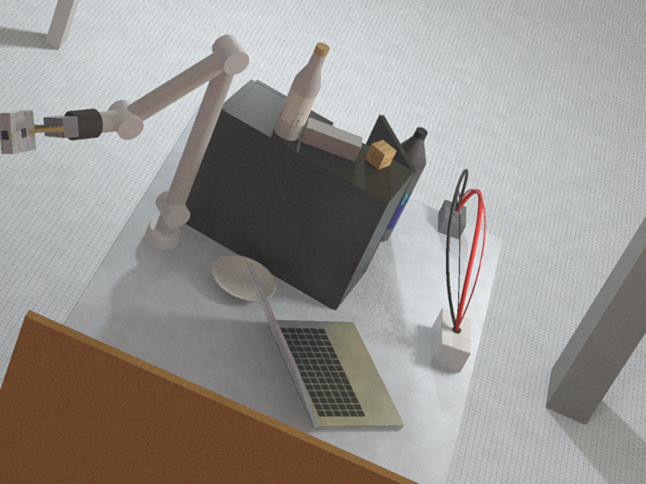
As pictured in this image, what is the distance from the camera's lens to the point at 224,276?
3.511 m

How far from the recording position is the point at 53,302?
4323mm

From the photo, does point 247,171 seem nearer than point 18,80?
Yes

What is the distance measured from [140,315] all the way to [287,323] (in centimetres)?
33.9

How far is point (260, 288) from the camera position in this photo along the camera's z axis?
3242mm

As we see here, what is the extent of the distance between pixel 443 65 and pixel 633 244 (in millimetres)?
1873

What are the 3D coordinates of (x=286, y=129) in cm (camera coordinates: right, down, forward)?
(-8.0, -24.5, 342.2)

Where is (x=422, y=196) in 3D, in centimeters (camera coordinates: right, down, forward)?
(34.4, -15.8, 542.4)

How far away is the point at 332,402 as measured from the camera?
3.299 metres

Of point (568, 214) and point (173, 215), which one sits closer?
point (173, 215)

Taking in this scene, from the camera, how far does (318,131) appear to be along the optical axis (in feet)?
11.259

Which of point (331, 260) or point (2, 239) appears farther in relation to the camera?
point (2, 239)

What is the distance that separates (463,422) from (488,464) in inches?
6.35

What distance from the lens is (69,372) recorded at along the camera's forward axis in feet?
8.989

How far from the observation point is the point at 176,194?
343.3cm

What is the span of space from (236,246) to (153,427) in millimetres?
887

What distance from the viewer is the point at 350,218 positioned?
135.29 inches
